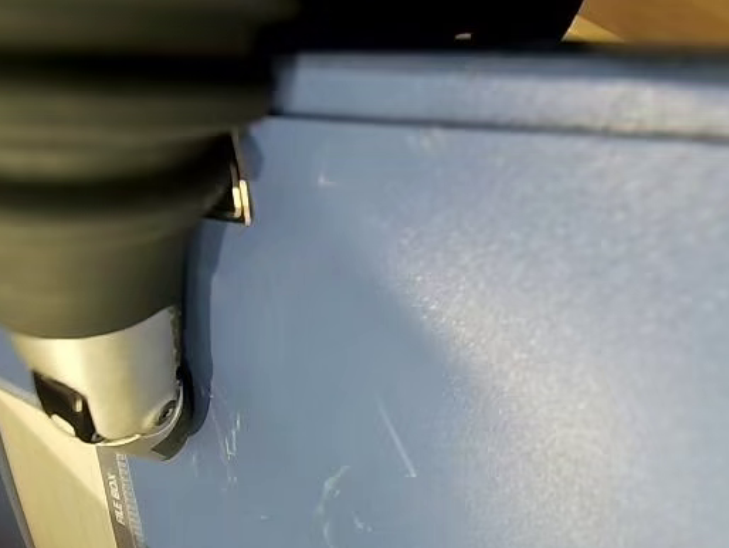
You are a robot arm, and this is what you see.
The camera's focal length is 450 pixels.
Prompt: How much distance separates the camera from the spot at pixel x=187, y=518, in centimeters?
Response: ~13 centimeters

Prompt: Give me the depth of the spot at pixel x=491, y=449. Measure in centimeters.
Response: ~8 centimeters

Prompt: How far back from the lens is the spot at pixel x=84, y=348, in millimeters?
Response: ~91 millimeters

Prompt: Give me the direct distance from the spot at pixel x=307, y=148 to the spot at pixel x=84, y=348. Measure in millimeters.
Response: ~65 millimeters

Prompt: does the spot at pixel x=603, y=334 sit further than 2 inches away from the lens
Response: yes

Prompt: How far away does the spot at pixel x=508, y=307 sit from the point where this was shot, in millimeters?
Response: ~77 millimeters

